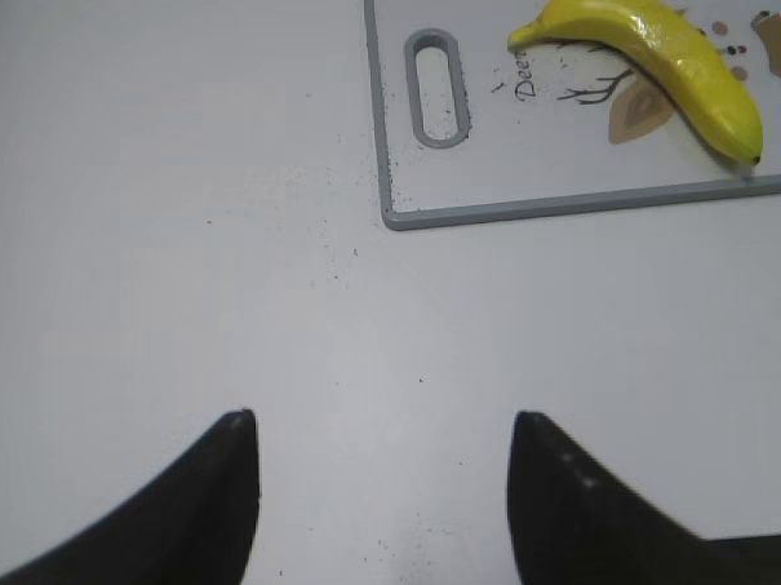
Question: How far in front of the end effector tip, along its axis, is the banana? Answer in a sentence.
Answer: Ignoring sideways offset, the banana is ahead of the fingertips along the tool axis by 36.8 cm.

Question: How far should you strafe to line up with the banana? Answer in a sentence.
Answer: Compared with the fingertips, the banana sits off to the side by 18.1 cm right.

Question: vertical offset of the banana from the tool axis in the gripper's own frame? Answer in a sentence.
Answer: In end-effector coordinates, the vertical delta from the gripper's pointing axis to the banana is 8.8 cm up.

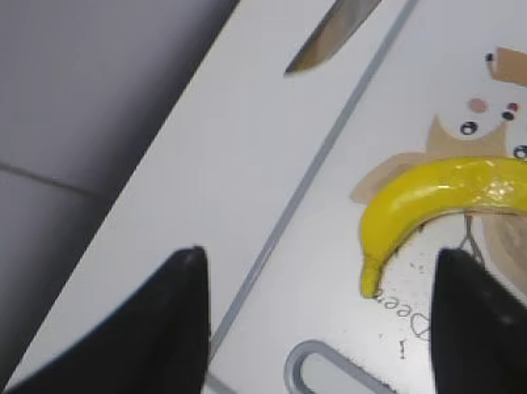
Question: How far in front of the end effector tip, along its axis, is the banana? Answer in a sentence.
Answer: Ignoring sideways offset, the banana is ahead of the fingertips along the tool axis by 25.1 cm.

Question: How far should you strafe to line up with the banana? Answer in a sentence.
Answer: Compared with the fingertips, the banana sits off to the side by 9.7 cm right.

